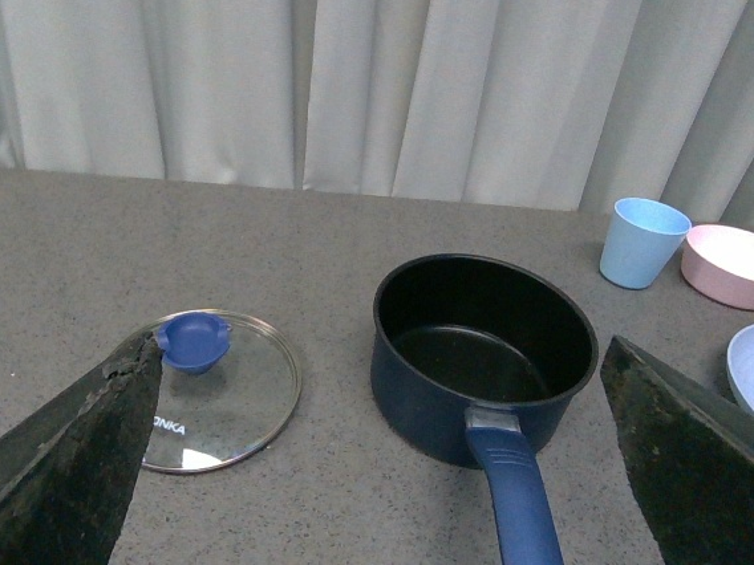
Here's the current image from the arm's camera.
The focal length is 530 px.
Ignoring left-right and up-down, how far ahead of the fingers along the gripper's pointing direction is the pot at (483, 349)? (in centimeters) Format: JSON

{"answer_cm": 29.5}

From the tips of the fingers, how far is it to the lid at (225, 405)? (in centimeters) Format: JSON

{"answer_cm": 34.6}

Where's the pot relative to the claw, left or right? Format: JSON

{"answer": "right"}

